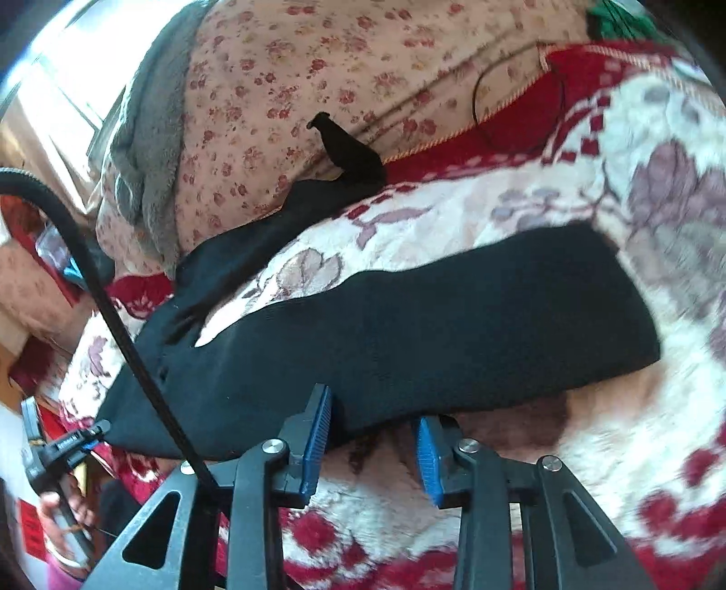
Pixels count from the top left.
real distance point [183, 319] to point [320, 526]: 0.30 meters.
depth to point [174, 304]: 0.33 meters.
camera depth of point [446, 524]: 0.10 meters.
